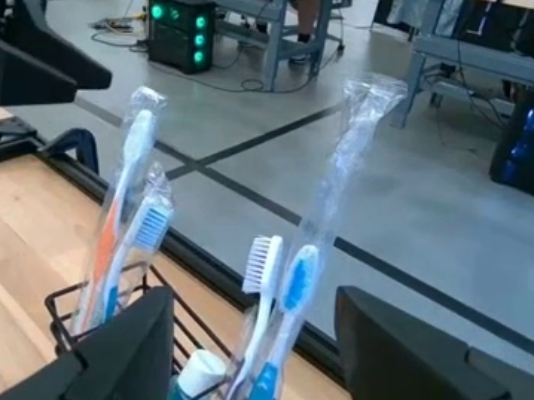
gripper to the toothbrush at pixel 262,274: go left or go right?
right

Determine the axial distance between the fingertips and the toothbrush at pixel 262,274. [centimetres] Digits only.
12.4

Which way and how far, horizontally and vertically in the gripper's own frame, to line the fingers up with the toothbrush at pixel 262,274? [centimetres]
right: 1.3; down: 5.4

